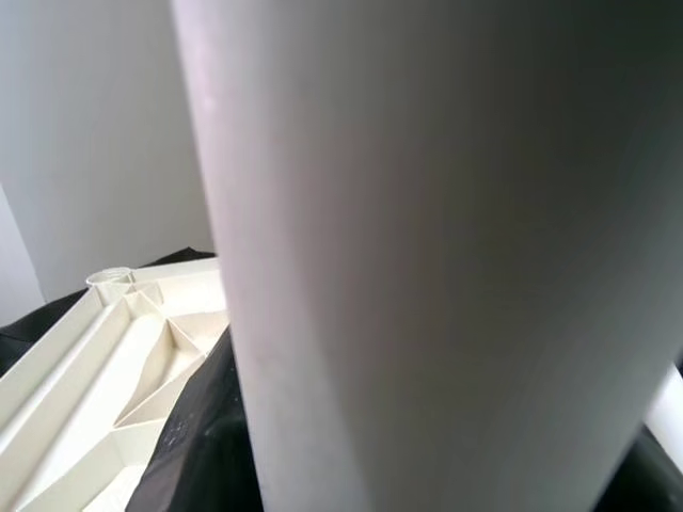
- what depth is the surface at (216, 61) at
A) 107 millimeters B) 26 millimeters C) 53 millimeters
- C
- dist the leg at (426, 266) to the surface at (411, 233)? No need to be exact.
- 4 millimeters
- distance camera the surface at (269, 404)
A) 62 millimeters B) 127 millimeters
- A
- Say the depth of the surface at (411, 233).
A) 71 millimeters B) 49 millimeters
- B
